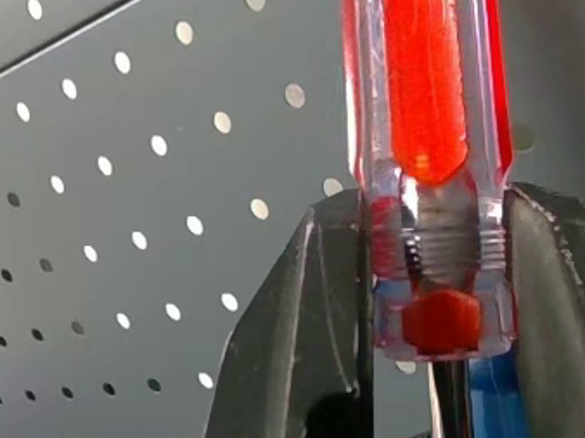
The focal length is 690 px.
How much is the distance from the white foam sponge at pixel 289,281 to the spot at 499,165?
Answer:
not visible
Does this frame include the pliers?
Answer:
no
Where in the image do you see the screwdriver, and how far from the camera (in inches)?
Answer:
419,64, 3.6 inches
